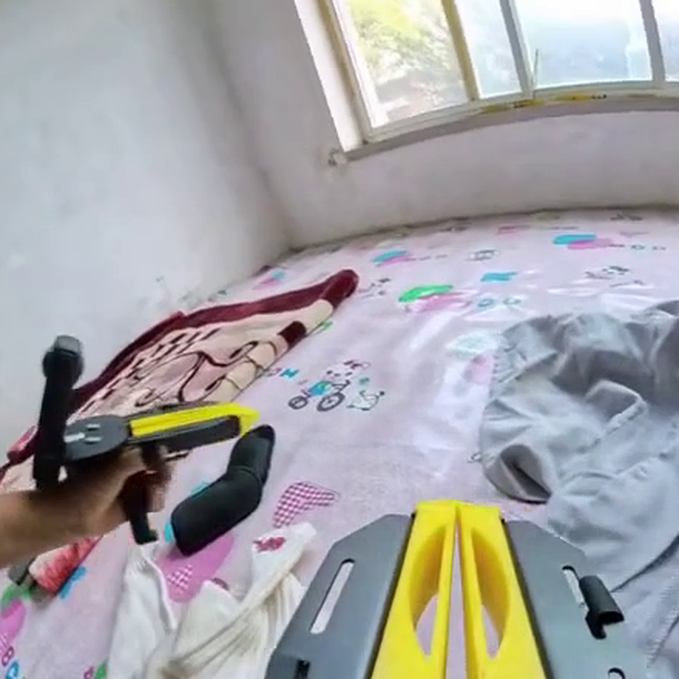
Measured from the camera, is point (189, 152) farther than point (269, 204)?
Answer:
No
Could you estimate how far point (372, 260) is from the camera? In cm, please. Roughly is fine. Say it as you would aloud.
Answer:
Two hundred thirteen centimetres
Measure how much further back point (110, 215) is relative to point (190, 466). In cm, please. Roughly is fine. Say it as you would aloud.
Answer:
One hundred forty centimetres
camera to point (434, 300) longer than camera to point (236, 135)?
Answer:
No
